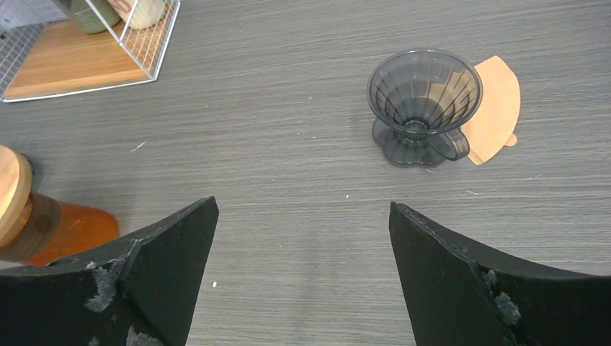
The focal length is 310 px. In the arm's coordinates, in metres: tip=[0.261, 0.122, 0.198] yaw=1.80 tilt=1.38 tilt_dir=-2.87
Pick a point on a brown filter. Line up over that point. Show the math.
Brown filter: at (493, 108)
Where the gripper would land: (346, 278)
Gap right in the image ≈ 0.183 m
Gap up in the image ≈ 0.183 m
Image right, in the arm's axes = (cos(yaw), sin(yaw)) = (cos(1.80), sin(1.80)) = (-0.227, 0.974)
Image up, in the arm's axes = (-sin(yaw), cos(yaw)) = (-0.974, -0.227)
Move = gap right × image right + gap up × image up = 0.183 × (-0.227, 0.974) + 0.183 × (-0.974, -0.227) = (-0.220, 0.137) m
New position = tip + move = (0.261, 0.122) + (-0.220, 0.137) = (0.041, 0.259) m
Length of the move = √((-0.220)² + 0.137²) = 0.259 m
Lined up already (within 0.02 m)? 0.259 ≥ 0.02, so no
